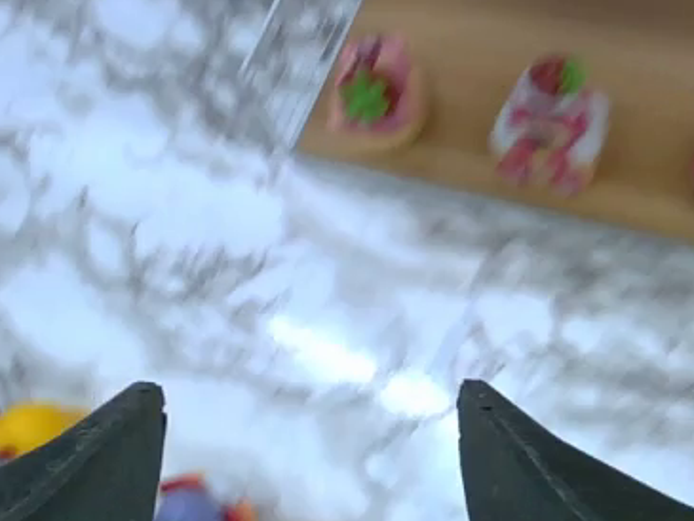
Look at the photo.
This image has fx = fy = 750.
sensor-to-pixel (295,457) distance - 38.4 centimeters
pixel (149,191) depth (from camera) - 47.9 centimeters
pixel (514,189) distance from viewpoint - 39.3 centimeters
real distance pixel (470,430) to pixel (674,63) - 32.6 centimeters
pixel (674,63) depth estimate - 39.4 centimeters
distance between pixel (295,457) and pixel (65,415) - 12.6 centimeters
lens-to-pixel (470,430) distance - 13.6 centimeters
